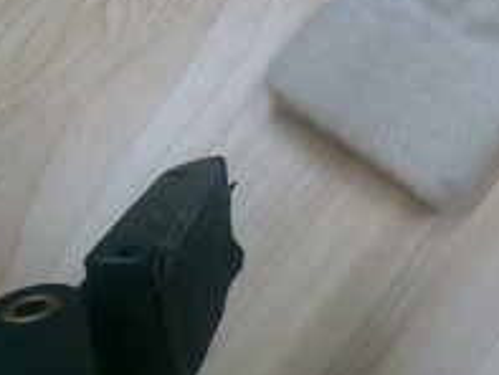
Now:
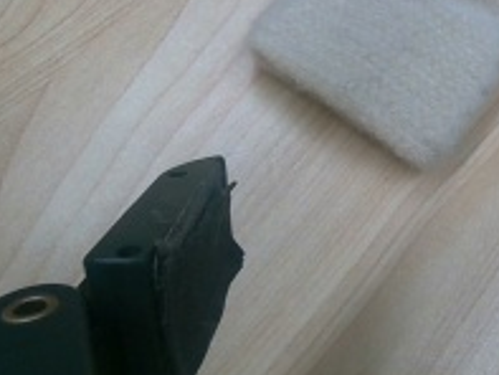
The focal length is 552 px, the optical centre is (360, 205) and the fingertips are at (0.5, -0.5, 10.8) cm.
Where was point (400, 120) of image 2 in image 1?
[419, 161]
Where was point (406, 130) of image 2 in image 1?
[425, 171]
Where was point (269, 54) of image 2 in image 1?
[288, 94]
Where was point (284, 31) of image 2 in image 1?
[303, 71]
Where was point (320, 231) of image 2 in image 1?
[339, 272]
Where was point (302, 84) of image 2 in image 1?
[322, 125]
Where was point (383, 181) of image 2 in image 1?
[401, 221]
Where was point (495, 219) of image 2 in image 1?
out of view
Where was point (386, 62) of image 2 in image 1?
[404, 103]
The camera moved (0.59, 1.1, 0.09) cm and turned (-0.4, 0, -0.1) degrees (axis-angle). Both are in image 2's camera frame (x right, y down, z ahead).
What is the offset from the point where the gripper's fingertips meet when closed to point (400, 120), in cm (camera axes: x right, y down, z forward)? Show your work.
In image 1: (419, 161)
Lens distortion: small
Without the rotation = (419, 161) rotated by (0.4, 0, 0.1) degrees = (419, 157)
Disparity in y = 157 - 120 = 37 px
Pixels from centre = 157 - 205 = -48 px
Depth = (focal length · move down - pixels from centre · move ahead) / disparity = (552 · 1.1 - (-48) · 0.09) / 37 = (607.2 - (-4.32)) / 37 = 611.52 / 37 = 16.5 cm
Right of the camera = (x - centre x) · depth / focal length = (400 - 360) · 16.5 / 552 = 1.2 cm
Down from the camera = (y - centre y) · depth / focal length = (120 - 205) · 16.5 / 552 = -2.5 cm
Offset = (right, down, depth) - fingertips = (1.2, -2.5, 16.5) - (0.5, -0.5, 10.8) = (0.7, -2.0, 5.7) cm
Between the fingers? no
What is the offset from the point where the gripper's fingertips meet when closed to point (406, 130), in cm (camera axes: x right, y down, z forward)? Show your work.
In image 1: (425, 171)
Lens distortion: small
Without the rotation = (425, 171) rotated by (0.4, 0, 0.1) degrees = (425, 167)
Disparity in y = 167 - 130 = 37 px
Pixels from centre = 167 - 205 = -38 px
Depth = (focal length · move down - pixels from centre · move ahead) / disparity = (552 · 1.1 - (-38) · 0.09) / 37 = (607.2 - (-3.42)) / 37 = 610.62 / 37 = 16.5 cm
Right of the camera = (x - centre x) · depth / focal length = (406 - 360) · 16.5 / 552 = 1.4 cm
Down from the camera = (y - centre y) · depth / focal length = (130 - 205) · 16.5 / 552 = -2.2 cm
Offset = (right, down, depth) - fingertips = (1.4, -2.2, 16.5) - (0.5, -0.5, 10.8) = (0.9, -1.7, 5.7) cm
Between the fingers? no
